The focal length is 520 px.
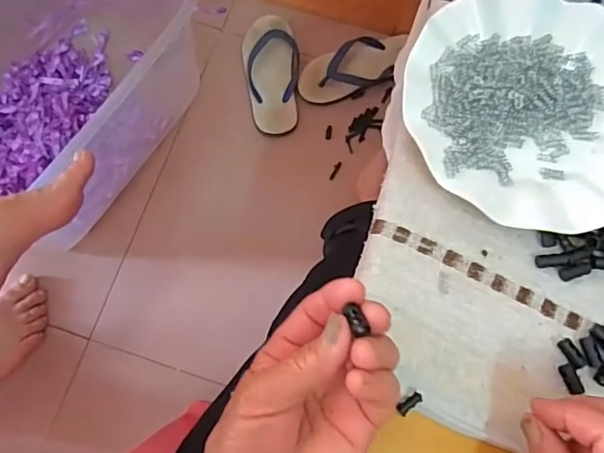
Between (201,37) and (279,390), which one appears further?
(201,37)

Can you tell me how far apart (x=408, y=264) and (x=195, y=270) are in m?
0.634

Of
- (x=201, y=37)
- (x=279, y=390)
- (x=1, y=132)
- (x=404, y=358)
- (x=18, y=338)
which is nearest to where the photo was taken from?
(x=279, y=390)

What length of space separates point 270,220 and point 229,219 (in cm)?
7.4

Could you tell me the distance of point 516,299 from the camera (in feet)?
1.144

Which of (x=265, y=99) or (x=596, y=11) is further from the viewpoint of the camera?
(x=265, y=99)

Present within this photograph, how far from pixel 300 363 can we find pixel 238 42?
808 mm

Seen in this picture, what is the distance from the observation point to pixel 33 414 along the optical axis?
76.0 cm

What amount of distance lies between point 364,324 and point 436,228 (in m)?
0.125

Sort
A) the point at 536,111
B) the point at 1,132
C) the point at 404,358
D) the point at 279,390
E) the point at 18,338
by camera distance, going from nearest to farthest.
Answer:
the point at 279,390
the point at 404,358
the point at 536,111
the point at 18,338
the point at 1,132

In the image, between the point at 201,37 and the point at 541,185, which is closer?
the point at 541,185

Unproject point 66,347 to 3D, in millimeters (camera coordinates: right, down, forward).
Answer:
(-358, 183, 792)

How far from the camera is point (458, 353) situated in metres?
0.337

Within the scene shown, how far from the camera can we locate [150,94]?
0.872m

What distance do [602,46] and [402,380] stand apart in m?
0.282

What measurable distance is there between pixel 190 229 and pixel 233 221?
7.8 centimetres

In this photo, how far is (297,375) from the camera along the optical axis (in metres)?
0.261

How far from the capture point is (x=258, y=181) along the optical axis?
921mm

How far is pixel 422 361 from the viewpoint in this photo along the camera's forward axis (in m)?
0.334

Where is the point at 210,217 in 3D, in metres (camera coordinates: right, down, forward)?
(-0.162, -0.016, 0.917)

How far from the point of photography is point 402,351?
0.336 m

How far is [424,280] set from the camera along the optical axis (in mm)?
348

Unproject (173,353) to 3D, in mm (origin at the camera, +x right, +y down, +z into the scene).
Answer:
(-222, 219, 904)
